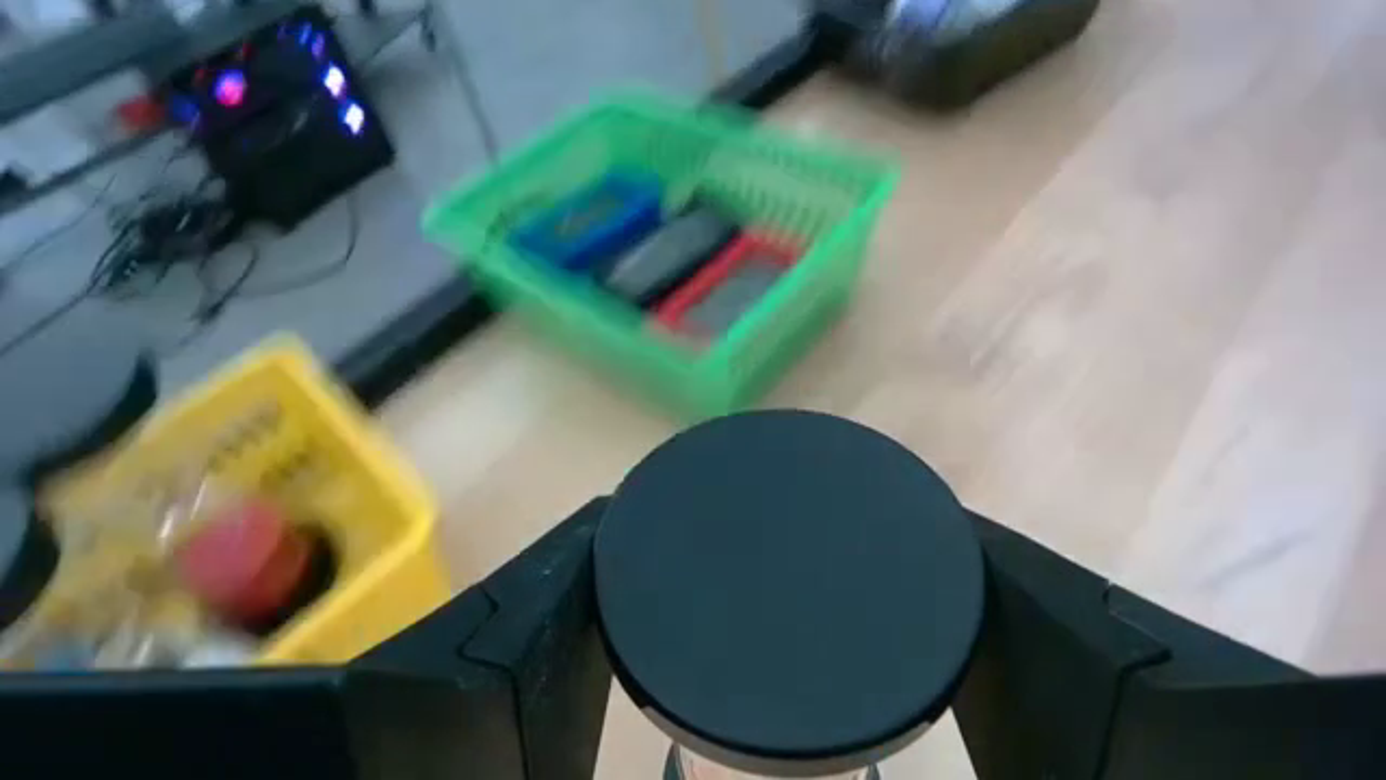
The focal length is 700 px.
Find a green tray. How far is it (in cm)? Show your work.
Pixel: (806, 193)
Opposite edges: (488, 172), (841, 310)
Span in pixels = √((841 - 488)² + (310 - 172)²) = 379 px
Actual span ≈ 15.4 cm
Distance = focal length × actual span / span in pixels = 700 × 15.4 / 379 = 28.4 cm
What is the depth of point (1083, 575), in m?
0.077
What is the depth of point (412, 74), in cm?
259.7
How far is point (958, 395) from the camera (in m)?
0.250
